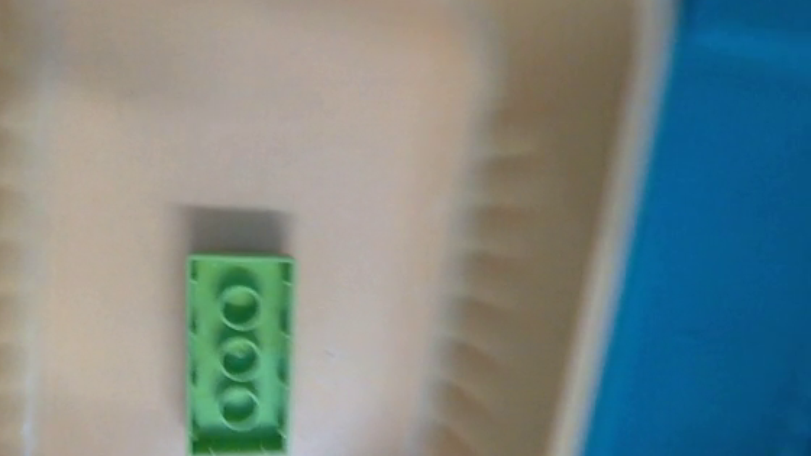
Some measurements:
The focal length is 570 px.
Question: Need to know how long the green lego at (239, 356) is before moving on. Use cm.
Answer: 6.4 cm

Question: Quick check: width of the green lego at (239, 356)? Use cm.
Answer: 3.2 cm

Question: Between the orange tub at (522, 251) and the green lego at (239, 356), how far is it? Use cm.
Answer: 8.9 cm

